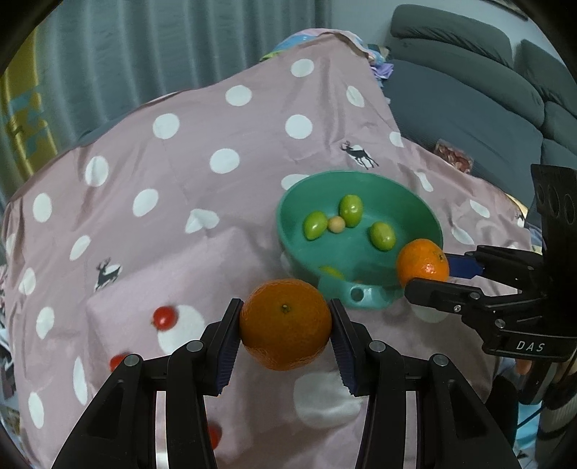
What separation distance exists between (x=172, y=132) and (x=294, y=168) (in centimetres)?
30.7

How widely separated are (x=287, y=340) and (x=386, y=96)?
79.0cm

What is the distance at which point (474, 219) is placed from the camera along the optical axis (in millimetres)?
373

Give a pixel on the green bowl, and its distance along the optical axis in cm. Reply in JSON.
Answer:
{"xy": [289, 206], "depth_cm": 28.4}

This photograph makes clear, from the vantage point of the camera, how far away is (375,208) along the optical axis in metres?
0.331

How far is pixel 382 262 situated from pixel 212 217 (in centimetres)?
27.7

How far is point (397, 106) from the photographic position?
54.0cm

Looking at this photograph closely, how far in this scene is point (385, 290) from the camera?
177 mm

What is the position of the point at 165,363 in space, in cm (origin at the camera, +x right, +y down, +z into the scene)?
(-4.5, 4.3, 6.5)

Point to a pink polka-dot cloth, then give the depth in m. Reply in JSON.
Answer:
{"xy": [224, 119], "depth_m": 0.466}

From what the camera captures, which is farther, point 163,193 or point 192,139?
point 192,139

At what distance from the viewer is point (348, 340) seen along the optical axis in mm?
81

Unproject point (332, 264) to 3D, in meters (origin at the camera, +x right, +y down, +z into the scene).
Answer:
(0.062, 0.024, 0.296)

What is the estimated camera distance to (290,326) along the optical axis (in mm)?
87

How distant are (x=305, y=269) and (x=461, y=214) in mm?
423

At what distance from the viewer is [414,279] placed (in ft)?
0.411

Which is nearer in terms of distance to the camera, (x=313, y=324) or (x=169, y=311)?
(x=313, y=324)

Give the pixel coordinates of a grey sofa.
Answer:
[469,101]

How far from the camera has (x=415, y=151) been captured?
529 mm

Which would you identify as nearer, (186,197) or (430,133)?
(186,197)
